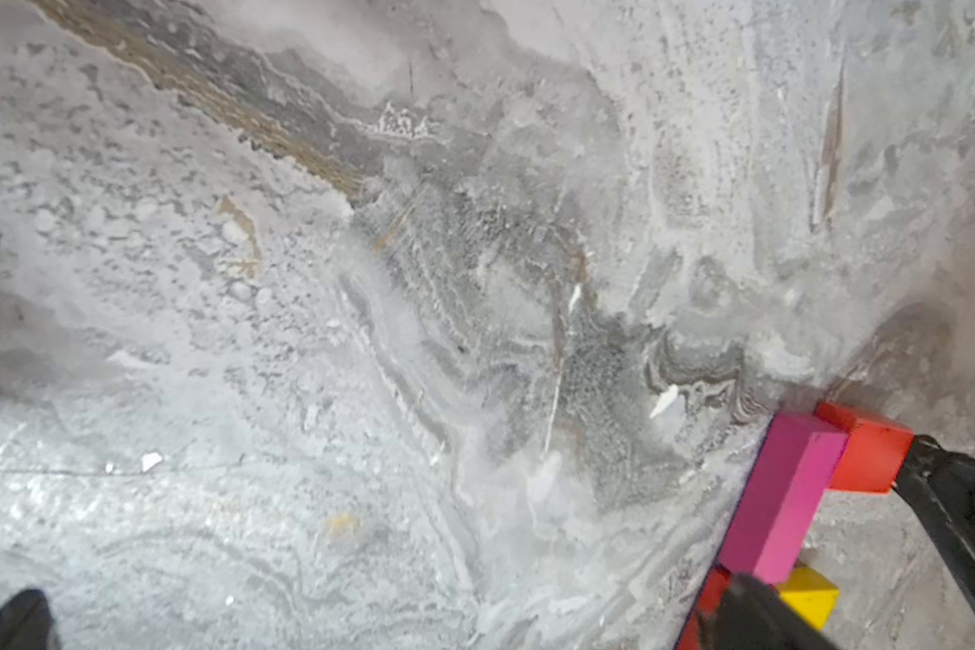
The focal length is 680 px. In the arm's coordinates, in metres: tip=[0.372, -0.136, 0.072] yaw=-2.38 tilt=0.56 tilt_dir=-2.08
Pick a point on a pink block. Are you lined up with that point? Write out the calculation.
Pink block: pixel (804, 444)
Spot straight below the gripper: (249, 411)
Error right in the image ≈ 0.198 m
Error up in the image ≈ -0.069 m
Image right, in the arm's axes = (cos(yaw), sin(yaw)) = (cos(-2.38), sin(-2.38)) = (-0.724, -0.690)
Image up, in the arm's axes = (-sin(yaw), cos(yaw)) = (0.690, -0.724)
Move = error right · image right + error up · image up = 0.198 · (-0.724, -0.690) + (-0.069) · (0.690, -0.724) = (-0.191, -0.087) m
Target = tip + move = (0.372, -0.136) + (-0.191, -0.087) = (0.181, -0.223) m
Distance to move = √((-0.191)² + (-0.087)²) = 0.210 m
Lined up (within 0.02 m)? 0.210 ≥ 0.02, so no
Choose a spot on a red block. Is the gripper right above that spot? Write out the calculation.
Red block: pixel (879, 440)
Spot straight below the gripper: (249, 411)
Error right in the image ≈ 0.250 m
Error up in the image ≈ -0.083 m
Image right, in the arm's axes = (cos(yaw), sin(yaw)) = (cos(-2.38), sin(-2.38)) = (-0.724, -0.690)
Image up, in the arm's axes = (-sin(yaw), cos(yaw)) = (0.690, -0.724)
Move = error right · image right + error up · image up = 0.250 · (-0.724, -0.690) + (-0.083) · (0.690, -0.724) = (-0.238, -0.112) m
Target = tip + move = (0.372, -0.136) + (-0.238, -0.112) = (0.134, -0.248) m
Distance to move = √((-0.238)² + (-0.112)²) = 0.263 m
Lined up (within 0.02 m)? 0.263 ≥ 0.02, so no
